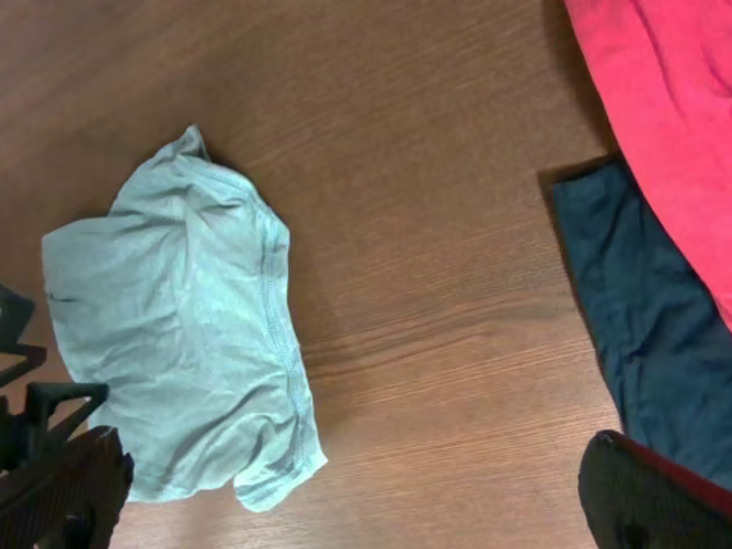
The spot at pixel (73,98) appears at a camera distance of forty-two centimetres.
In this image, the depth of the spot at pixel (162,118) is roughly forty centimetres.
The camera sees the spot at pixel (455,441) at a depth of thirty-seven centimetres.
